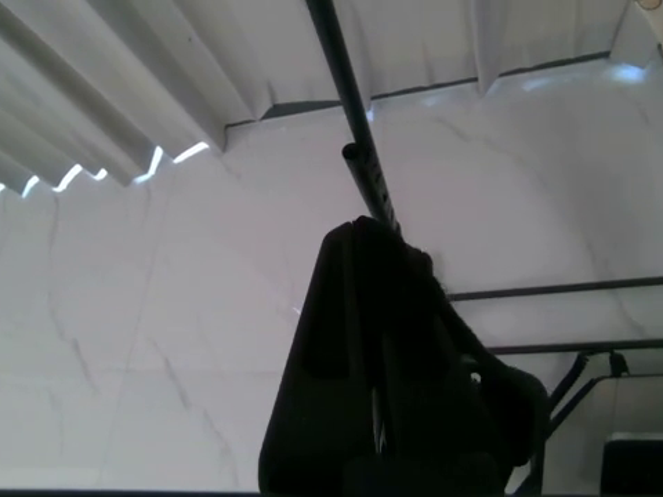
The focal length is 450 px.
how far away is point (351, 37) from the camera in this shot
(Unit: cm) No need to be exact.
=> around 130 centimetres
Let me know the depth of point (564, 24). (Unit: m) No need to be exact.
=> around 1.29 metres
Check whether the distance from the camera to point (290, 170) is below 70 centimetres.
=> no
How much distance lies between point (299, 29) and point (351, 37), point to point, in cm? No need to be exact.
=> around 16 centimetres
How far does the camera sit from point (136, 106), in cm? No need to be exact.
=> around 148 centimetres
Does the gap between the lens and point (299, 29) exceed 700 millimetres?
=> yes
